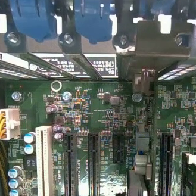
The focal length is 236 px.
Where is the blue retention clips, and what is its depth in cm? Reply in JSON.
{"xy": [93, 15], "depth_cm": 7.3}
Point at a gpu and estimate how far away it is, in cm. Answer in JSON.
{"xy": [138, 193], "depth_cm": 13.6}
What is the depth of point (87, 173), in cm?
20.4
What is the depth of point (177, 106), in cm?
19.9
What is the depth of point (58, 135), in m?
0.189
